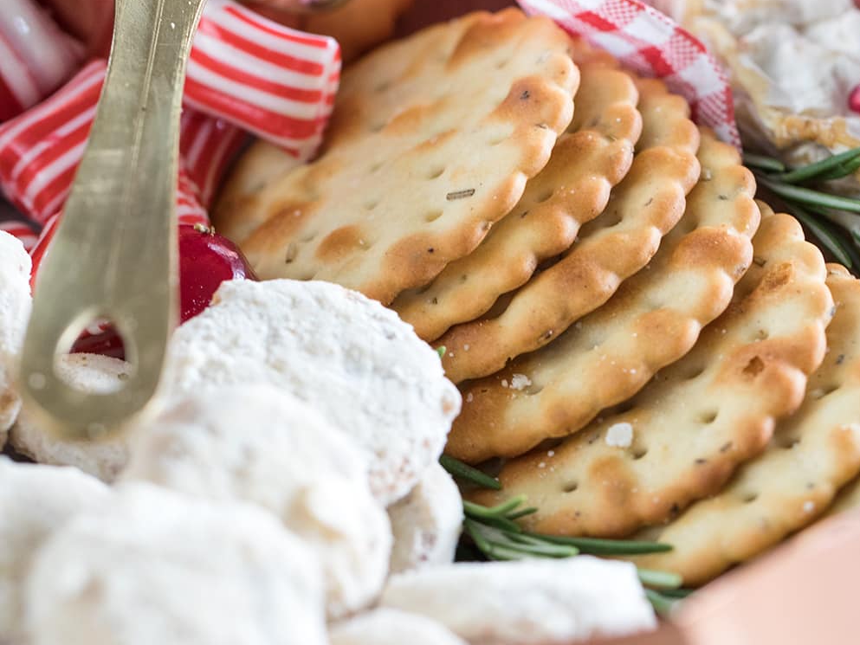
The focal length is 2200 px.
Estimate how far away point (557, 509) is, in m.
0.287
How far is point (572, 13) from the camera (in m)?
0.323
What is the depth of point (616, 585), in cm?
25.9
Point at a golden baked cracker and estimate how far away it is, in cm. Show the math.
Pixel: (409, 156)
Opposite edges: (253, 265), (567, 44)
Apparent size = √((567 − 253)² + (265 − 44)²) = 384 px
Physical size ≈ 5.6 cm
Depth = focal length × physical size ÷ apparent size = 2200 × 5.6 ÷ 384 = 32.1 cm
